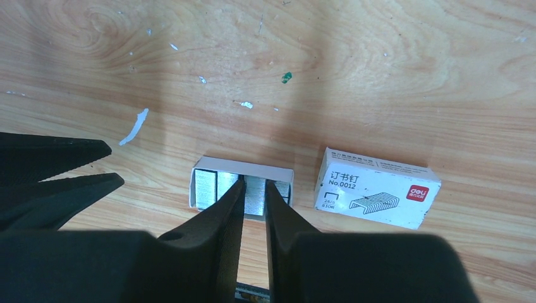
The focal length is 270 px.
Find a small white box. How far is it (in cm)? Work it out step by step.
Position in the image: (371, 189)
Edge pixels: (318, 177), (432, 201)
Size in the image = sqrt((432 - 318)^2 + (201 - 177)^2) = 116 px
Physical size: about 5.6 cm
Distance = focal length * physical size / size in the image = 270 * 5.6 / 116 = 13.0 cm
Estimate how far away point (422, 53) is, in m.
0.12
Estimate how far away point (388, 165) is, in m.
0.14
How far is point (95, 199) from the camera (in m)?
0.14
